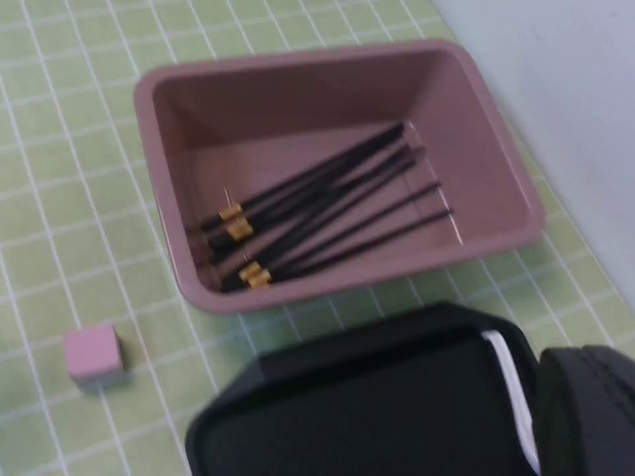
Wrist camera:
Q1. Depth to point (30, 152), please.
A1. 0.529 m

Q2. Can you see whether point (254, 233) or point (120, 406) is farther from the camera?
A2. point (254, 233)

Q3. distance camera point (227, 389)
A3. 0.466 m

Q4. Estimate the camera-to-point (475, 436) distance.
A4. 0.489 m

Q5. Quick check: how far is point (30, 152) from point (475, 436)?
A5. 0.449 m

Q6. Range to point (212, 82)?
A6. 0.492 m

